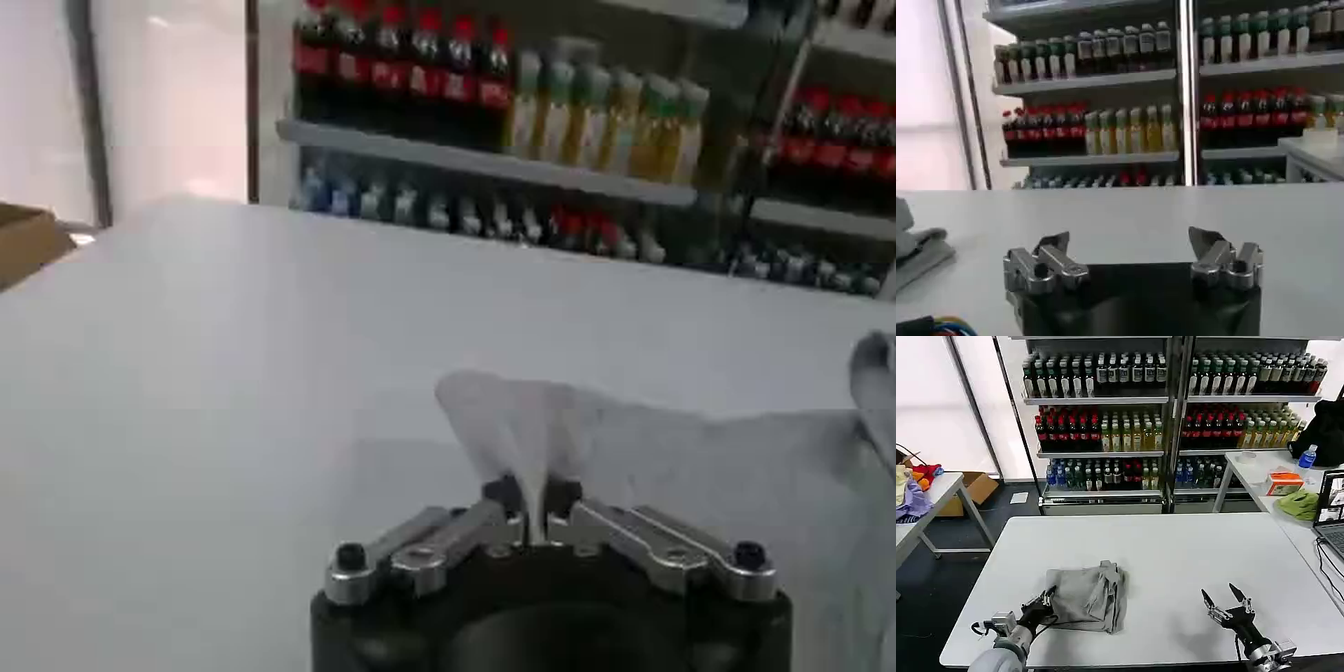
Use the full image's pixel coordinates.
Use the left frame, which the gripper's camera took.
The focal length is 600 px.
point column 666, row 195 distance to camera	4.2 feet
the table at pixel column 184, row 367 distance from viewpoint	1.1 feet
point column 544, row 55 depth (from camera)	4.1 feet
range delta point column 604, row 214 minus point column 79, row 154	-1.4 feet
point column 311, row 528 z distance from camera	0.8 feet
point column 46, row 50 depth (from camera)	5.7 feet
